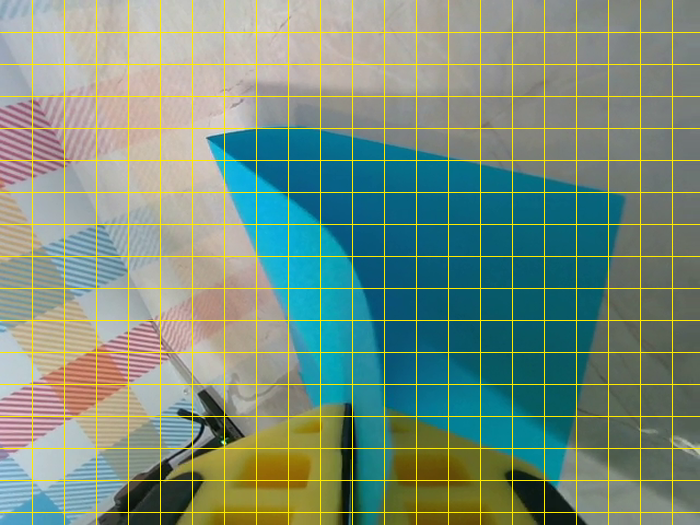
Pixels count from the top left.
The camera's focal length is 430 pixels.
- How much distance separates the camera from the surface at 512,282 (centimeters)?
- 7.1 cm
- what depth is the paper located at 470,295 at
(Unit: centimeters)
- 7.7 cm
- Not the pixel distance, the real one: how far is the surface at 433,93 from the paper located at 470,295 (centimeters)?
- 3.5 cm
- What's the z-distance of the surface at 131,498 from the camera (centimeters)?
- 41.3 cm
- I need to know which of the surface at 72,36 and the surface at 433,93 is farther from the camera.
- The surface at 72,36
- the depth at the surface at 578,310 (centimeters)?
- 6.6 cm
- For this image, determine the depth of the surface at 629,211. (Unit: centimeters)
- 5.4 cm
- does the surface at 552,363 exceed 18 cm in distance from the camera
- No
